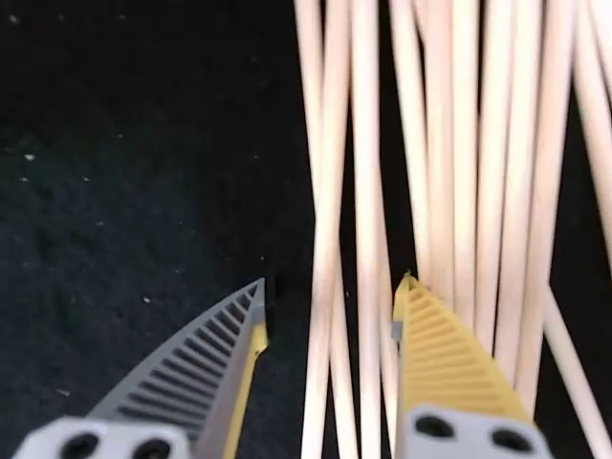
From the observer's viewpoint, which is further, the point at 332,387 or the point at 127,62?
the point at 332,387

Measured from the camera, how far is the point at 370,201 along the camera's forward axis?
111 millimetres

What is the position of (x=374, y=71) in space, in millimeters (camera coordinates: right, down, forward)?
(19, -36, 103)

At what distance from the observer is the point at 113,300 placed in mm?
126

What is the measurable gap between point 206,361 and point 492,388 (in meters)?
0.058

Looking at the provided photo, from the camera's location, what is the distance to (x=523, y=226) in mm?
111

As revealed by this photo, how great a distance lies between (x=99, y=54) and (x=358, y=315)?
96 mm

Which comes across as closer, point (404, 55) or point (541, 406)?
point (404, 55)

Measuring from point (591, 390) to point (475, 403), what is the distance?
69mm

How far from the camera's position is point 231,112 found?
0.110m

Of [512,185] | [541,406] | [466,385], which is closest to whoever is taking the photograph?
[466,385]

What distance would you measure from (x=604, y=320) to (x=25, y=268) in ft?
0.530

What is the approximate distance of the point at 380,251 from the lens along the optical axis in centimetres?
11.5

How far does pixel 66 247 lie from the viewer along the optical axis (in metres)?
0.123

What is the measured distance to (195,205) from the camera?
0.117m

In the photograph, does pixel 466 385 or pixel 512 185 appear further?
pixel 512 185

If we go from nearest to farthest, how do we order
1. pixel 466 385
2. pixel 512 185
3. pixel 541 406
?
pixel 466 385 < pixel 512 185 < pixel 541 406

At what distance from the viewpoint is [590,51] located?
0.330 feet

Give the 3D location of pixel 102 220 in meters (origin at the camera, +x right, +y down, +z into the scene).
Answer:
(-0.053, -0.001, 0.120)

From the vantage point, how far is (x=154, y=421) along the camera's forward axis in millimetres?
79

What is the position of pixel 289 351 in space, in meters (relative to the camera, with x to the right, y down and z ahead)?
(-0.002, 0.037, 0.126)

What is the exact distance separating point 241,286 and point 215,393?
1.54 inches

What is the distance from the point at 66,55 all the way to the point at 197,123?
0.036 metres
